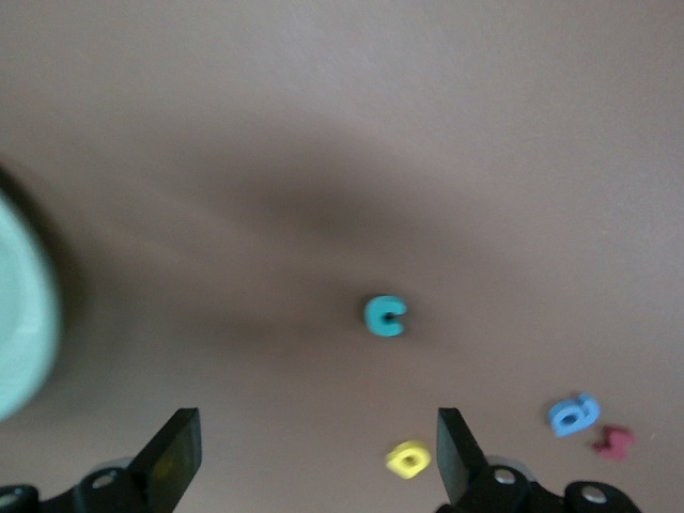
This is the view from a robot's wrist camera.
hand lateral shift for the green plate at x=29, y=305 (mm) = 174 to the left
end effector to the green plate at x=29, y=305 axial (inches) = 3
